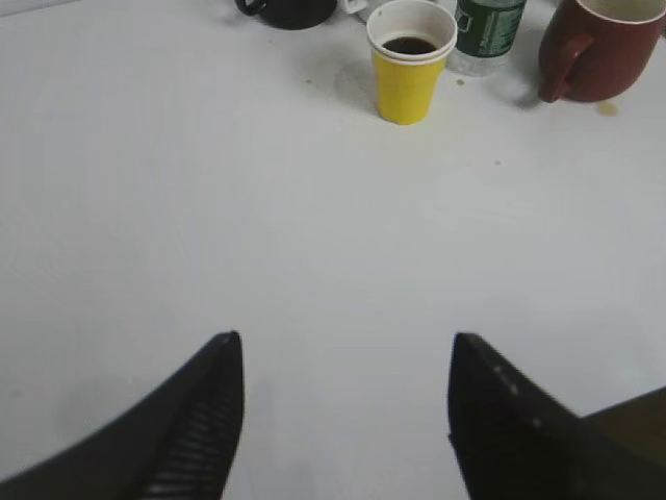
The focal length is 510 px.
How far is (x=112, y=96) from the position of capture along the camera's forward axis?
48.7cm

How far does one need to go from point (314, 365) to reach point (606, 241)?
23.8 centimetres

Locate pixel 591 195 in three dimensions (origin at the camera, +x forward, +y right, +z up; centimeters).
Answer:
(41.3, 20.7, 3.0)

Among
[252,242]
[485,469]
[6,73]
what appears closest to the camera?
[485,469]

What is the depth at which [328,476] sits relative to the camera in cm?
30.5

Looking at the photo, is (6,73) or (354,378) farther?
(6,73)

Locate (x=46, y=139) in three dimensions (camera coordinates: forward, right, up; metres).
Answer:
(0.458, -0.254, 0.083)

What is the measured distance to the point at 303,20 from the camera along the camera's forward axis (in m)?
0.531

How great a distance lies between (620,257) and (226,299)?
29.1cm

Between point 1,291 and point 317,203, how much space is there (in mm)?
242

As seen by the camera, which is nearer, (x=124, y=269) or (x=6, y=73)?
(x=124, y=269)

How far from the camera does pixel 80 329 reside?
359mm

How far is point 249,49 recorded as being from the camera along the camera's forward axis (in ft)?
1.710

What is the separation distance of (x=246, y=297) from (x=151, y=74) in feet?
0.877

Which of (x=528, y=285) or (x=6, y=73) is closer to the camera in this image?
(x=528, y=285)

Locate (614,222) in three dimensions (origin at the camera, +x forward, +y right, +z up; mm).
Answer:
(399, 217, 8)

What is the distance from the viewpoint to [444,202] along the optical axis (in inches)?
16.23

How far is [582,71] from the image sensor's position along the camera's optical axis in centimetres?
44.1

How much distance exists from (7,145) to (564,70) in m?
0.485

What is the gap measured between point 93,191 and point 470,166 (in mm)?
315

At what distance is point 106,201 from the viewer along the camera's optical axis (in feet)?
1.375

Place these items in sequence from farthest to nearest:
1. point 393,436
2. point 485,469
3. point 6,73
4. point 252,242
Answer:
point 6,73 → point 252,242 → point 393,436 → point 485,469

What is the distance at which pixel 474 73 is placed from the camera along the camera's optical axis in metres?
0.491
